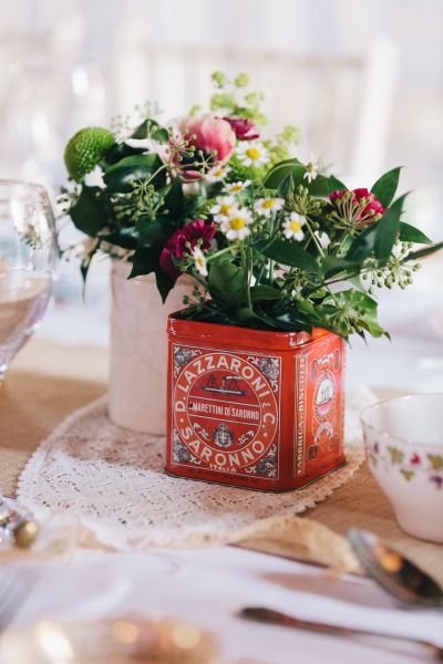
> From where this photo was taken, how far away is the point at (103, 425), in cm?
109.0 cm
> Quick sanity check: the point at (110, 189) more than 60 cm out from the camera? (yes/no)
yes
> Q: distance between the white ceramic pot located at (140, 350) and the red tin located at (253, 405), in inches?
6.2 in
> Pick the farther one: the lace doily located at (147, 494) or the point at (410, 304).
the point at (410, 304)
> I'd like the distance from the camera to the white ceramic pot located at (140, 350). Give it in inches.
42.1 in
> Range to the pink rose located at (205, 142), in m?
0.993 m
